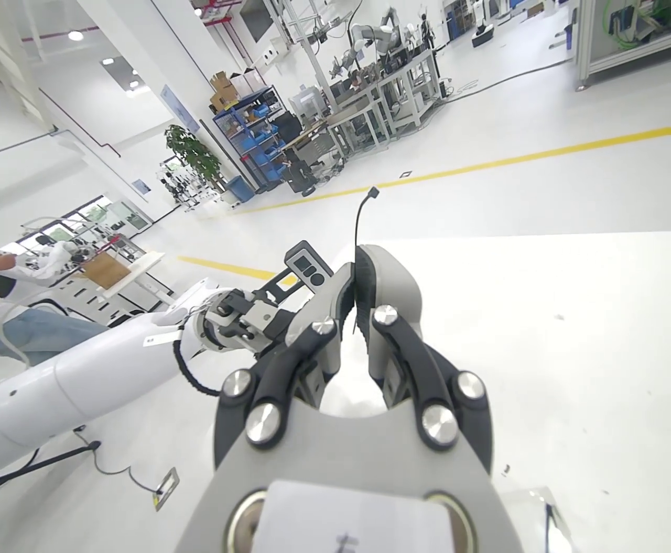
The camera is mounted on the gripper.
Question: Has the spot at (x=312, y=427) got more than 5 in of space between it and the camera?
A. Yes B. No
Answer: B.

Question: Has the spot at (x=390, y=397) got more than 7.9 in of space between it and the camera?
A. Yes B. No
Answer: B.

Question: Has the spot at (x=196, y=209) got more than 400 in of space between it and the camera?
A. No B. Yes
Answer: A.

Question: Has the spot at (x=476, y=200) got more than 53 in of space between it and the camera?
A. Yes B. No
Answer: A.

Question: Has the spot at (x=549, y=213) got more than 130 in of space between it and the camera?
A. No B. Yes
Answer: A.

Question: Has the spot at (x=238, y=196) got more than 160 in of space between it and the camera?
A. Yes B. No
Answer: A.

